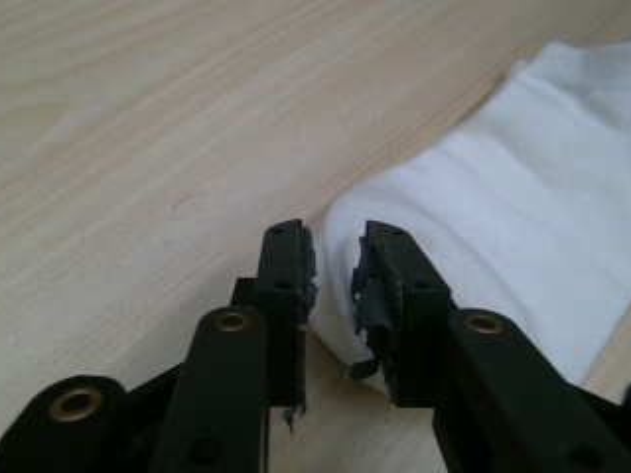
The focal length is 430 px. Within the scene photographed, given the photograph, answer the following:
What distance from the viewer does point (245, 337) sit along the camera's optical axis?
0.07 m

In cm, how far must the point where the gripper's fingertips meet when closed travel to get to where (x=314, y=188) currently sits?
4.3

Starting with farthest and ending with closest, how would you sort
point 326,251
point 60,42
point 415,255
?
point 60,42 → point 326,251 → point 415,255

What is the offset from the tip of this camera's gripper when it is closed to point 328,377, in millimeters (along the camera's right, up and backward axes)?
(-1, -32, -7)

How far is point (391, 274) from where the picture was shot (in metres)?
0.08

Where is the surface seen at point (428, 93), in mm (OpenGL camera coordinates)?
(47, 59, -180)

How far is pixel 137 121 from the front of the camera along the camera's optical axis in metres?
0.15

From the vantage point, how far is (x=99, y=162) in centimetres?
14.0

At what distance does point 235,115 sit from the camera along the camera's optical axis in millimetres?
159

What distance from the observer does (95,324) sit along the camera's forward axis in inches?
4.60

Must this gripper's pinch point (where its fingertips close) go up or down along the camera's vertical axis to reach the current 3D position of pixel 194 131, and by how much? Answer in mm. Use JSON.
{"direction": "up", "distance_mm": 45}

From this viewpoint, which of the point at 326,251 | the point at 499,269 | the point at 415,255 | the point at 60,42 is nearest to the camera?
the point at 415,255

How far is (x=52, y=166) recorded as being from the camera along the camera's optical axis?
137 mm

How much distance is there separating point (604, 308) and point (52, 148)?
191 millimetres

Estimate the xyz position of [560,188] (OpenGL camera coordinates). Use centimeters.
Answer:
(9.0, 1.8, -15.9)

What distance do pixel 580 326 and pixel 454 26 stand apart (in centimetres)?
14.5

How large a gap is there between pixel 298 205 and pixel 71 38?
11.4 centimetres

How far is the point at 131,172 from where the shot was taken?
0.14 metres

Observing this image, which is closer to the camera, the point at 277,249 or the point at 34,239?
the point at 277,249

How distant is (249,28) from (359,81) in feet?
0.17

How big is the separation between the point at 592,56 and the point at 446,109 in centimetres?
6.3

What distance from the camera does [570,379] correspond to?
11.3 cm

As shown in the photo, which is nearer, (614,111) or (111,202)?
(111,202)

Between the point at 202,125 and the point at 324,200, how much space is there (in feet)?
0.17

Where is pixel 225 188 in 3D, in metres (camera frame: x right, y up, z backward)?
(-0.030, 0.016, -0.143)

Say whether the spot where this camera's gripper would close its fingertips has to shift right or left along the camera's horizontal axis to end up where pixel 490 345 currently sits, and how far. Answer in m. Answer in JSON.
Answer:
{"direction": "right", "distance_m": 0.022}

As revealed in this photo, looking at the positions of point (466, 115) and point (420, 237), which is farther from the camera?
point (466, 115)
